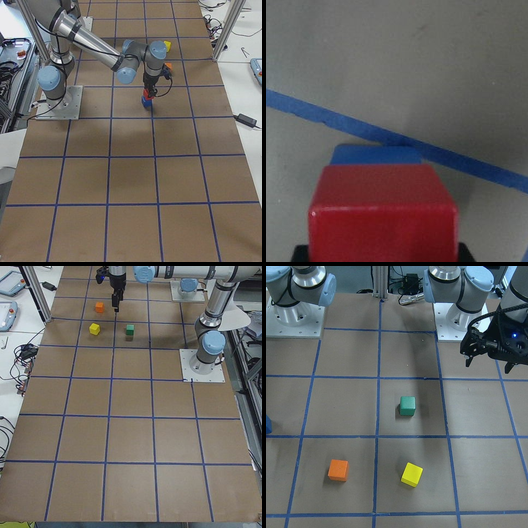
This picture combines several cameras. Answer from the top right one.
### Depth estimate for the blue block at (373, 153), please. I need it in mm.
217 mm

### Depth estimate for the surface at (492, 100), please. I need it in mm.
230 mm

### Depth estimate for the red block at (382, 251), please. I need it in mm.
131 mm

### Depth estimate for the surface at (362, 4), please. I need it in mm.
213 mm

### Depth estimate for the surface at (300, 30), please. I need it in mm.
213 mm

